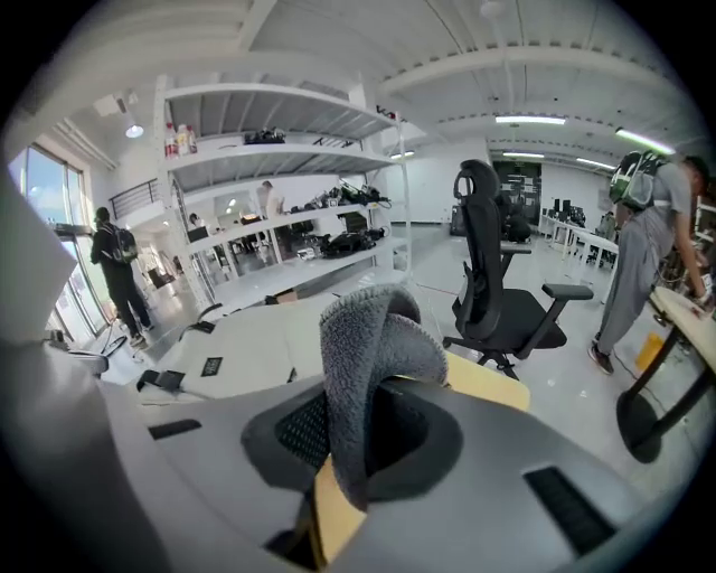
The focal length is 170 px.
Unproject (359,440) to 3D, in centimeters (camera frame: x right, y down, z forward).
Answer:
(0.2, 8.4, 7.6)

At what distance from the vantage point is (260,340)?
0.275m

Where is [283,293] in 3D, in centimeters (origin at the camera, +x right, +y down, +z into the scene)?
(-50.6, 2.3, 111.5)

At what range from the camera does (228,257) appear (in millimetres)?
2017

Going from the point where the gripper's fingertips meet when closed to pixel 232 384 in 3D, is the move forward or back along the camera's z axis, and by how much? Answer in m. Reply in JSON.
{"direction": "forward", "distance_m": 0.080}

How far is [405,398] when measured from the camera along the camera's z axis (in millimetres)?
71

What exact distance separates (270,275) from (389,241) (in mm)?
1245

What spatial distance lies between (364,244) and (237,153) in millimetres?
1161

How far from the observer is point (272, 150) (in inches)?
28.59

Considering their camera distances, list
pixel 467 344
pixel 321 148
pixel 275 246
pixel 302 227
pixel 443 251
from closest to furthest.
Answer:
pixel 321 148 → pixel 467 344 → pixel 275 246 → pixel 443 251 → pixel 302 227

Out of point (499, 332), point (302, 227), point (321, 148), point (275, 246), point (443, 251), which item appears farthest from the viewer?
point (302, 227)

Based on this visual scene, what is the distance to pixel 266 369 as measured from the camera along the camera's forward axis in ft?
0.737

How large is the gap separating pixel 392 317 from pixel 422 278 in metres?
2.348

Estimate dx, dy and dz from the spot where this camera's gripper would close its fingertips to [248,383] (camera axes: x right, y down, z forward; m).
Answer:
(-0.145, 0.078, 0.090)

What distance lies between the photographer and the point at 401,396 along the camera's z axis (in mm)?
73

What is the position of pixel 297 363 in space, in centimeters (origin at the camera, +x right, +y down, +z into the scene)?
(-8.8, 10.7, 22.9)

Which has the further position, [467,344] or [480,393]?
[467,344]

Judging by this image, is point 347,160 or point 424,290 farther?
point 424,290

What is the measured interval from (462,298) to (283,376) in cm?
87.7

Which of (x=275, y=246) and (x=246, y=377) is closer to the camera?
(x=246, y=377)

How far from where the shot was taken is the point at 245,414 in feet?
0.161

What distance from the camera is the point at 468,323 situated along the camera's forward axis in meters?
0.743

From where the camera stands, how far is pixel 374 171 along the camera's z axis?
71.26 inches

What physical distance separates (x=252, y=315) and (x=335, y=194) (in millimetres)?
1189

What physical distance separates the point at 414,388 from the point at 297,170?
1775mm

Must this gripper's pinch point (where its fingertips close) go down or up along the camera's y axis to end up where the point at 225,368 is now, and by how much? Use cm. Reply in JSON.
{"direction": "down", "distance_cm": 6.7}

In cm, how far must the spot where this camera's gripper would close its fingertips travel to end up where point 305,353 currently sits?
16.1
